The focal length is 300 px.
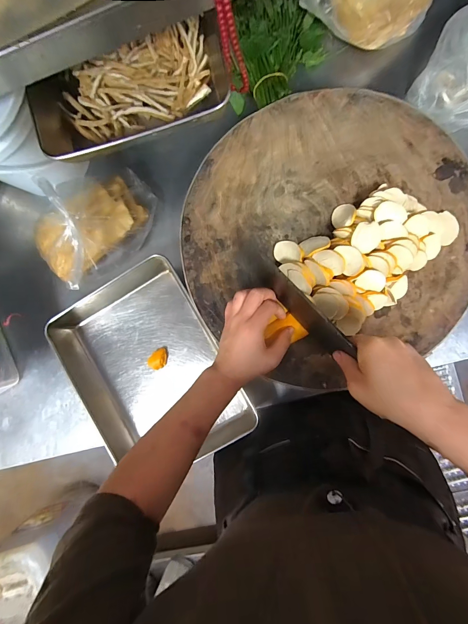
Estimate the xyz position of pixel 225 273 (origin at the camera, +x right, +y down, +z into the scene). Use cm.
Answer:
(-1.3, -6.3, 49.4)

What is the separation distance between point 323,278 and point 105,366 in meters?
0.45

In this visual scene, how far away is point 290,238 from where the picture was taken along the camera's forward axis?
1.574 feet

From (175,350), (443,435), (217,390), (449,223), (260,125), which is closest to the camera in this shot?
(443,435)

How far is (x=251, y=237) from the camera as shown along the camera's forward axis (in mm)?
491

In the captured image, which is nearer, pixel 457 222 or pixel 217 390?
pixel 217 390

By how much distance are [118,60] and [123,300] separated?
0.37 m

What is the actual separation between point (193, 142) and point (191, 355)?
413 mm

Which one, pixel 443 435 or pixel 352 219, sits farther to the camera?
pixel 352 219

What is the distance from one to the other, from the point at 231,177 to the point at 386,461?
1.560ft

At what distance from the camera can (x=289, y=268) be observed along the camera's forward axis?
0.46 meters

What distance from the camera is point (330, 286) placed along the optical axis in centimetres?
44.5

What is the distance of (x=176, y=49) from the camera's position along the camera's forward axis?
1.394 ft

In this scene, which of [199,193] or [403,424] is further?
[199,193]

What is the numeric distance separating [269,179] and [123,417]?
0.51 meters

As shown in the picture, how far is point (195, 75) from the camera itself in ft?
1.43

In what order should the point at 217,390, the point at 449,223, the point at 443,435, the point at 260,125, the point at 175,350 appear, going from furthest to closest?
the point at 175,350 > the point at 260,125 > the point at 449,223 > the point at 217,390 > the point at 443,435

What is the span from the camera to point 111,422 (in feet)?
1.85

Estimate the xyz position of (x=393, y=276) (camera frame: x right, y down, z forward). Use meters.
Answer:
(0.234, -0.052, 0.437)

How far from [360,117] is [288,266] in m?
0.26

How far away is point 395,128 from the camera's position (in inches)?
18.15

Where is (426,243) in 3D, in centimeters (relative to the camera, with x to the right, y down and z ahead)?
(28.1, -9.9, 43.5)

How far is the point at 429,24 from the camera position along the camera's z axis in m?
0.52
